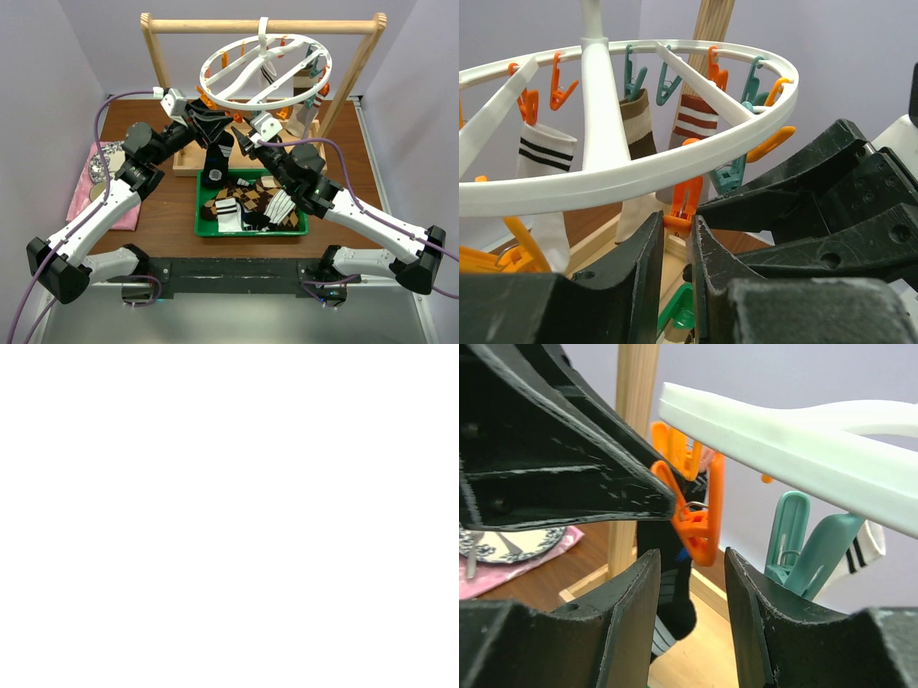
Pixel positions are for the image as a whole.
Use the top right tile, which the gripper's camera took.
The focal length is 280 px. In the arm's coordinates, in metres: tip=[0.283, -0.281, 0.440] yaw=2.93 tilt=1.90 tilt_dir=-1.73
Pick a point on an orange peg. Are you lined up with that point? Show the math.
Orange peg: pixel (683, 204)
Where the gripper would land if lowered straight down: (678, 220)
Gap right in the picture ≈ 0.001 m
Gap up in the picture ≈ 0.007 m
Picture right, in the arm's axes = (cos(yaw), sin(yaw)) = (cos(2.93), sin(2.93)) = (-0.978, 0.210)
Picture up, in the arm's axes = (-sin(yaw), cos(yaw)) = (-0.210, -0.978)
Move = gap right × picture right + gap up × picture up = 0.001 × (-0.978, 0.210) + 0.007 × (-0.210, -0.978) = (-0.002, -0.007) m
New position = tip + move = (0.283, -0.281) + (-0.002, -0.007) = (0.281, -0.288) m
Length of the move = √((-0.002)² + (-0.007)²) = 0.007 m
Lined up (within 0.02 m)? 0.007 < 0.02, so yes
